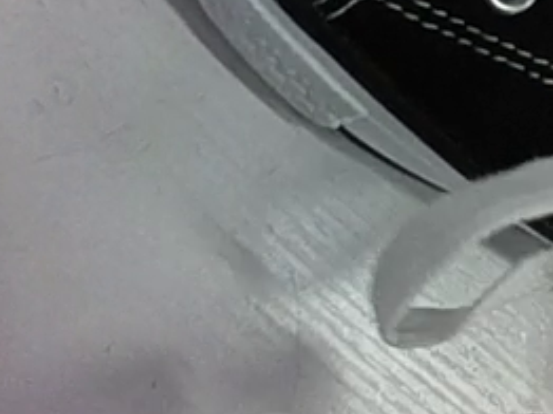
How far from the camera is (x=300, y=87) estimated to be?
0.402 feet

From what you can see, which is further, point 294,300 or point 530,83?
point 294,300

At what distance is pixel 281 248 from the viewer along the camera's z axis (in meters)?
0.136

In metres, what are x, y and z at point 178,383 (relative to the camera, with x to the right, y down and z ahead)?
(-0.019, 0.033, 0.131)

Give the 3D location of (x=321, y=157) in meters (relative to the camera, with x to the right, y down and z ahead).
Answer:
(0.009, -0.010, 0.139)

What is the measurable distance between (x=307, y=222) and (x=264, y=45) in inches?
1.41

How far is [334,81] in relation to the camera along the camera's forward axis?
4.58 inches

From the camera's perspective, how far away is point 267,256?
13.6 cm

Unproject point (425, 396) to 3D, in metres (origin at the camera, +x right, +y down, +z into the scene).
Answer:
(0.029, 0.039, 0.141)

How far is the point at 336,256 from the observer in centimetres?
13.8

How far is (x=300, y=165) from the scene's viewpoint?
0.451 ft

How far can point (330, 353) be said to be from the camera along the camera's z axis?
0.137m

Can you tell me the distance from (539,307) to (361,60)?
0.071 metres

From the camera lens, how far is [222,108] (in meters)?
0.135

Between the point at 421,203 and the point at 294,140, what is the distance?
0.029 metres

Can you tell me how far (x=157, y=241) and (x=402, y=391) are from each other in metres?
0.056

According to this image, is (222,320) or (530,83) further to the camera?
(222,320)

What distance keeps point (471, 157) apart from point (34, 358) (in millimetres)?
85

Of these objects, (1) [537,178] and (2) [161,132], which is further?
(2) [161,132]

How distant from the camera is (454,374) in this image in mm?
142

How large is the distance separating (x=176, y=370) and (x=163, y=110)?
0.157 feet
